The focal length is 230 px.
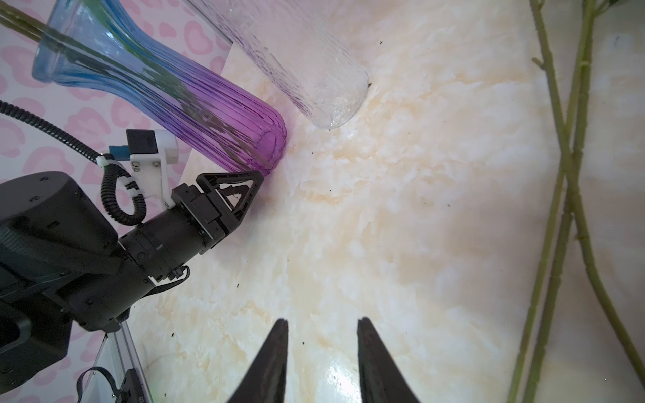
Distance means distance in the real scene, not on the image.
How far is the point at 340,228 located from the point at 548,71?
18.8 centimetres

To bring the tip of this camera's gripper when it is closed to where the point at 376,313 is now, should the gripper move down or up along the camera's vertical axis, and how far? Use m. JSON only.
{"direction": "down", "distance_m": 0.035}

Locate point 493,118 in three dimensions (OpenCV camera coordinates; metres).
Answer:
(0.133, -0.061, 0.173)

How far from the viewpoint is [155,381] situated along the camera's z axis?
1.195 ft

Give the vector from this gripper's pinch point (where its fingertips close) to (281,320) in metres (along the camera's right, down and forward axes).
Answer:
(-0.016, -0.003, 0.002)

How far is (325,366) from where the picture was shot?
7.90 inches

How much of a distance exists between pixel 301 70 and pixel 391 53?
0.115 m

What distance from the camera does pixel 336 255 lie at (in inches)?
8.82

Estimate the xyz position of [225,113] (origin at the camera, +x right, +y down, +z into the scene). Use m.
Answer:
(-0.115, -0.101, 0.273)

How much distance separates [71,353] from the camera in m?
0.516

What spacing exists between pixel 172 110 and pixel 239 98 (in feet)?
0.245

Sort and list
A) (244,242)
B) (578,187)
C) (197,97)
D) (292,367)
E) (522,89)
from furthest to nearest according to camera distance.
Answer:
(244,242) > (197,97) > (292,367) > (522,89) > (578,187)

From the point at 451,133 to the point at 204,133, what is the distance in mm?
263

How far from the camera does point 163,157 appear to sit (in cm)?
24.7

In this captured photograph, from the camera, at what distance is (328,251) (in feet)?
0.759

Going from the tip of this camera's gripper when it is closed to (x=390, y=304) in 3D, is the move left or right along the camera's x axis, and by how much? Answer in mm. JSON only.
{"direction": "right", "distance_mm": 58}

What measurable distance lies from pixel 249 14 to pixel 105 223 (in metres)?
0.196

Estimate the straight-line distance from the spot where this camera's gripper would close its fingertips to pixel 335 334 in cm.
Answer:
12.5

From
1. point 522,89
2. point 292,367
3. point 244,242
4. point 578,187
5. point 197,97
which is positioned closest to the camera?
point 578,187

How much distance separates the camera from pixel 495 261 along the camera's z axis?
150 mm

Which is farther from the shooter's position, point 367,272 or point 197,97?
point 197,97

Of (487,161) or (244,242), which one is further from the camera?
(244,242)

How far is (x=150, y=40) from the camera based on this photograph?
22.2cm

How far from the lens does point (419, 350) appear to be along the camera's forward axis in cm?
16.2

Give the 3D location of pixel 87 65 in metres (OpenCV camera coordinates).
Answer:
(-0.206, -0.114, 0.200)

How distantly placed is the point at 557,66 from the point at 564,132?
0.053 metres

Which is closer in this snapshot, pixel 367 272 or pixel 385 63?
pixel 367 272
